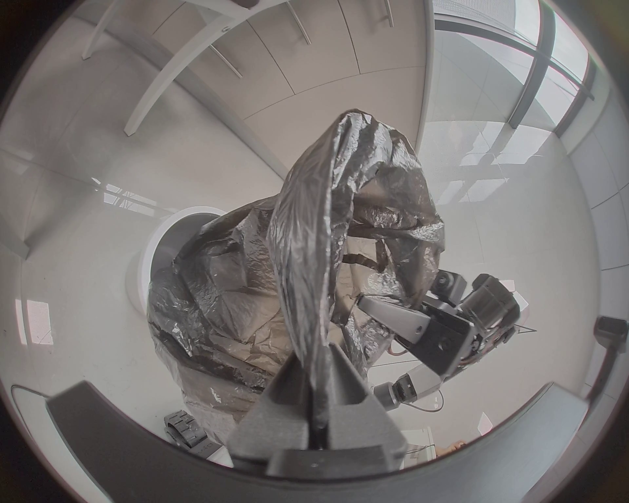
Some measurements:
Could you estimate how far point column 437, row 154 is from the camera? Its depth is about 97.2 cm.
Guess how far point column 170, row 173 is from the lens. That's 36.4 cm.
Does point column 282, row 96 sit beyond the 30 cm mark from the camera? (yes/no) Yes
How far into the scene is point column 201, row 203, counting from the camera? 47.5 cm from the camera.
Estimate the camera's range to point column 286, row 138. Somewhere near 64.0 cm.
